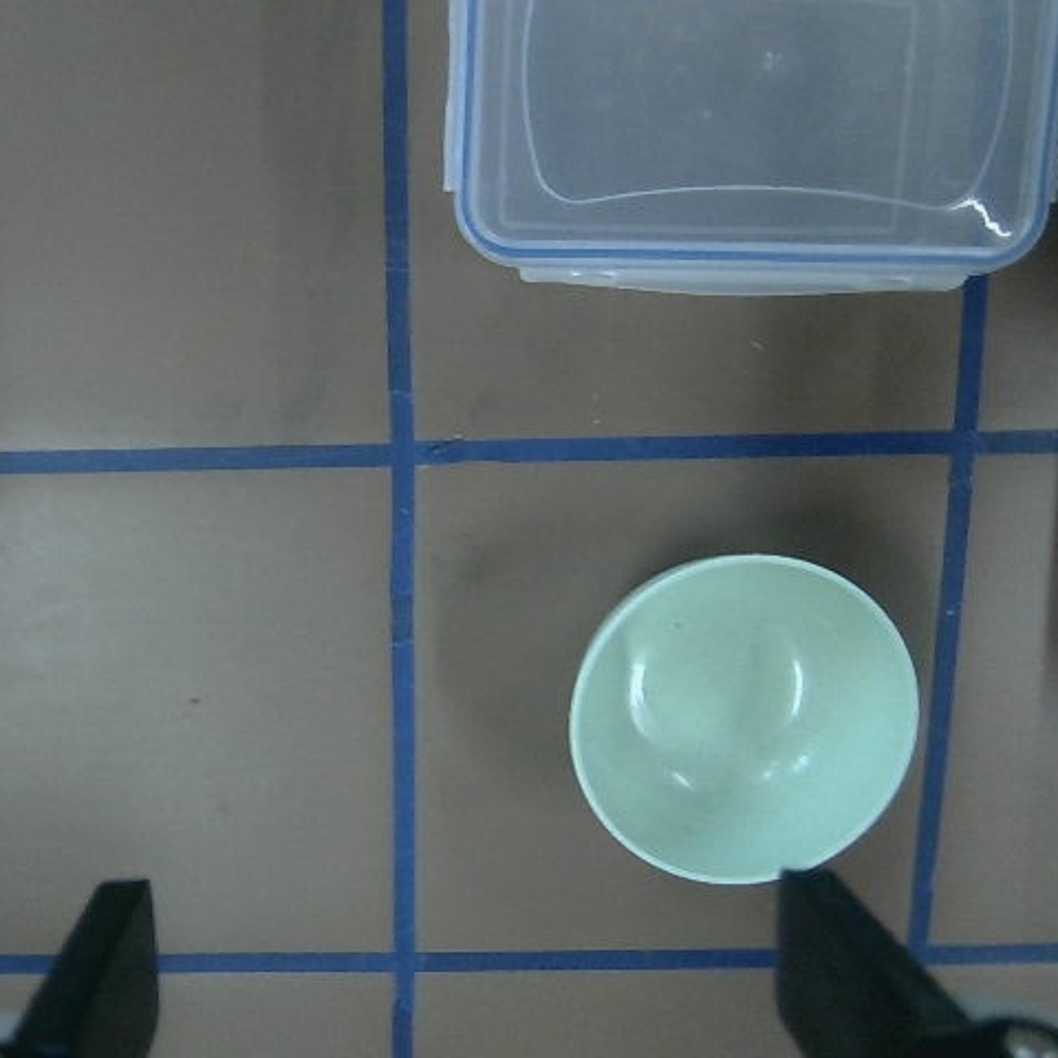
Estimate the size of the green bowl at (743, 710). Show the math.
Real size ~ 13.3 cm
Edge pixels: (571, 719), (915, 719)
Apparent size = 915 - 571 = 344 px
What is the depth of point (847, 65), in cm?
36.7
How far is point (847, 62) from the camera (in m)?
0.37
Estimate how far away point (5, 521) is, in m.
0.45
